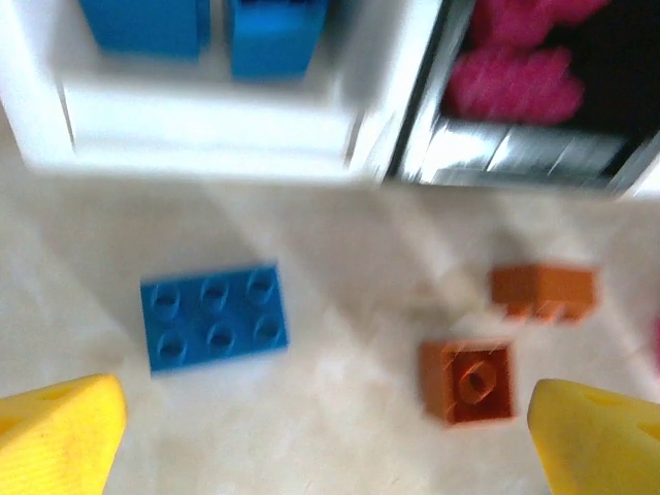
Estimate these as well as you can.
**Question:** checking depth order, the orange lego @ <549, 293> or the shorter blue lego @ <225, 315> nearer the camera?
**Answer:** shorter blue lego

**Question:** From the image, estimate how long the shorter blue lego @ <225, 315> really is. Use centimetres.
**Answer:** 4.6

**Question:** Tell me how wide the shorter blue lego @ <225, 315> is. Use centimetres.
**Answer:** 2.9

